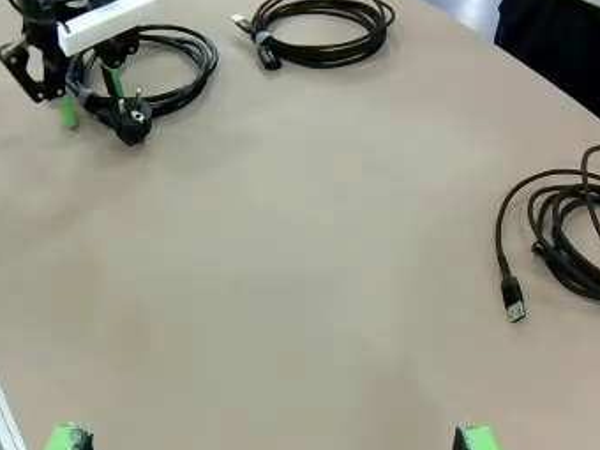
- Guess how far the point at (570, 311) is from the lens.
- Roughly 0.449 metres from the viewpoint.
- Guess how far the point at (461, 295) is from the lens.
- Roughly 0.458 metres from the viewpoint.
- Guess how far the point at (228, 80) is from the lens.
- Roughly 0.635 metres from the viewpoint.
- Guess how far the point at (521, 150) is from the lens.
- Roughly 0.567 metres from the viewpoint.
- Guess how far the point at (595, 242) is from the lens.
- Roughly 0.495 metres from the viewpoint.
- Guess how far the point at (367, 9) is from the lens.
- Roughly 0.713 metres from the viewpoint.
